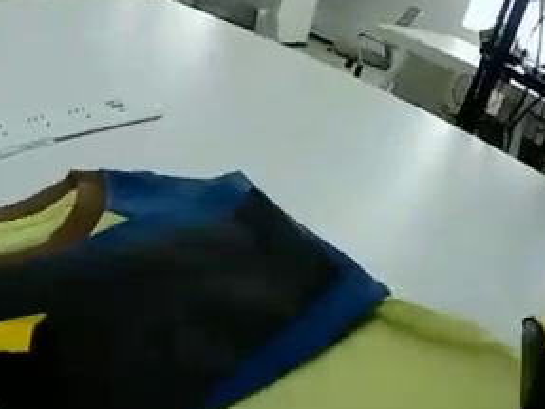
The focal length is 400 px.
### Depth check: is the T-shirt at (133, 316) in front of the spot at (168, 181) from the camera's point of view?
Yes

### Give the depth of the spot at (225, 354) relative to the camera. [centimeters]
18.0 centimeters

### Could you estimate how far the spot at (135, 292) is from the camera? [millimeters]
195 millimeters

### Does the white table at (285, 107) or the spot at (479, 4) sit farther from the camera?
The spot at (479, 4)

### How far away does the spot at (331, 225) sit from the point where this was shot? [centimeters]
29.9 centimeters

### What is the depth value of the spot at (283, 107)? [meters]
0.477 meters

